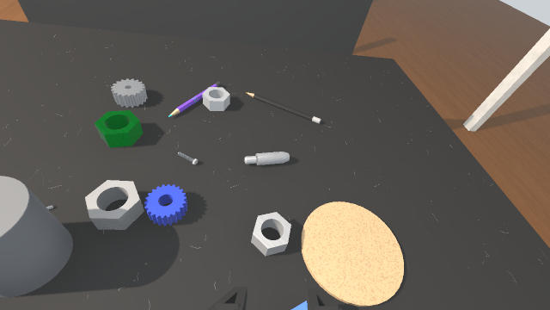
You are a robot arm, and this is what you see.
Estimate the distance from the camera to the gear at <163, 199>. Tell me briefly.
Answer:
Depth: 24.7 cm.
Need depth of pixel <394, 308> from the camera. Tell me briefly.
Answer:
Close to 22.2 cm.
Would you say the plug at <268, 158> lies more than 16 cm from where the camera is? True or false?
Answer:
true
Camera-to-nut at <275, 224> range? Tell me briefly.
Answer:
Its depth is about 24.8 cm.
